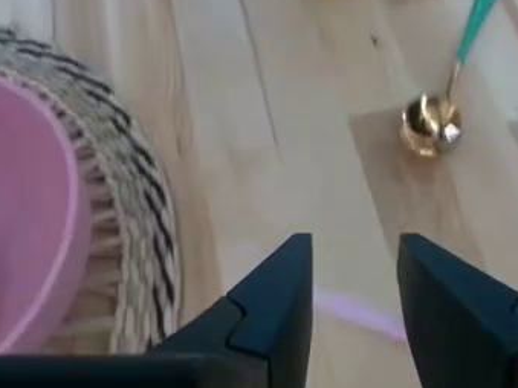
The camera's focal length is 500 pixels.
Must the end effector translate rightward to align with the spoon at 430,115? Reply YES or NO.
YES.
Forward distance along the tool axis, fingertips to the spoon at 430,115? (in cm)
17.9 cm ahead.
How much lateral travel brings the tool tip in line with the pink bowl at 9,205? (in cm)
Something like 16.6 cm left.
